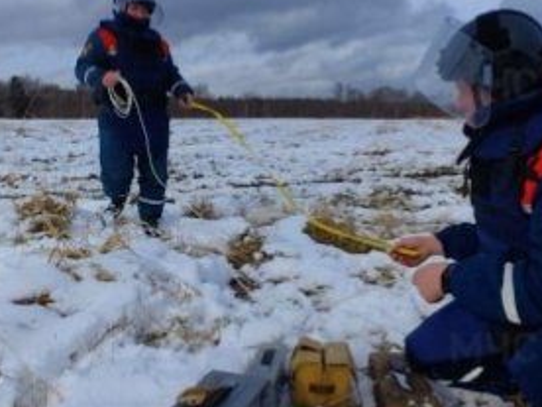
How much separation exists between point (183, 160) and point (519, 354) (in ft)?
40.2

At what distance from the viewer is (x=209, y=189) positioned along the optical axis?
9.48 meters

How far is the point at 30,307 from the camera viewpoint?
3899 millimetres

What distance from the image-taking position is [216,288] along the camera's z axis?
449 centimetres

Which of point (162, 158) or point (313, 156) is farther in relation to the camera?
point (313, 156)

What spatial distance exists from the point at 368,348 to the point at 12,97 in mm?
65026

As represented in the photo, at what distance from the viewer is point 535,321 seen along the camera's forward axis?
2.39m

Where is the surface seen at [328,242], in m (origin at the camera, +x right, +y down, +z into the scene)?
(0.50, 0.33, 5.87)

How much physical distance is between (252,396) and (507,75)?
148 cm

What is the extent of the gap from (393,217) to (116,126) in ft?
9.26

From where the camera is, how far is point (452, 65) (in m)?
2.72

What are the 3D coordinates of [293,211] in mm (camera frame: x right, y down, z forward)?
(262, 87, 7432)

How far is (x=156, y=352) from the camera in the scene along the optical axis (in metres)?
3.45

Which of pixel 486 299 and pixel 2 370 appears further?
pixel 2 370

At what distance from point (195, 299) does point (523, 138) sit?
230 centimetres

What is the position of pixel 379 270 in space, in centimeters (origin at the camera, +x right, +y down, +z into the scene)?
(79, 48, 500)

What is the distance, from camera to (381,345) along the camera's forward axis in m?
3.72

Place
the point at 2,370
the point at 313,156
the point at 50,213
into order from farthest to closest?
the point at 313,156 → the point at 50,213 → the point at 2,370

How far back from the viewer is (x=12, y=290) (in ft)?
13.4

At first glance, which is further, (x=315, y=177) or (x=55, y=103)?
(x=55, y=103)

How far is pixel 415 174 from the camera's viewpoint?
12.0 metres

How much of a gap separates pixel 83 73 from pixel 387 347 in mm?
4311

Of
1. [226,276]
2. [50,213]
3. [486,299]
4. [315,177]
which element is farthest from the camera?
[315,177]
